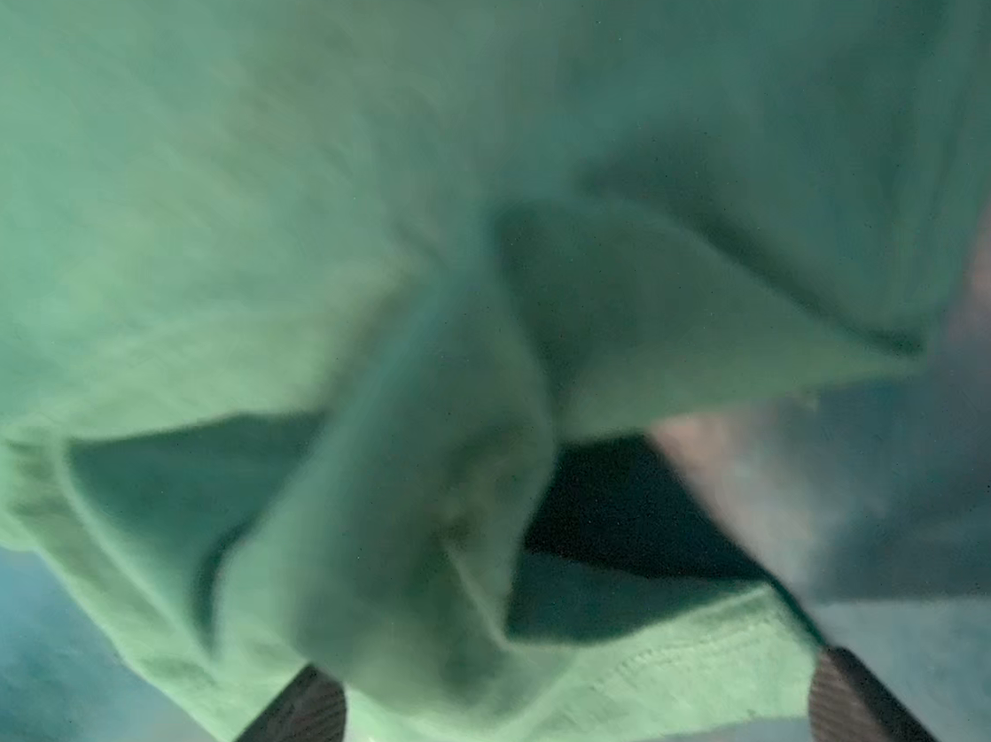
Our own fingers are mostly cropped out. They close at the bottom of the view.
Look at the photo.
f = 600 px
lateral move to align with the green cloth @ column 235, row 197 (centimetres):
5 to the left
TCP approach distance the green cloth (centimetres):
3
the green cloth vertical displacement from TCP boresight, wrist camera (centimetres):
7 up
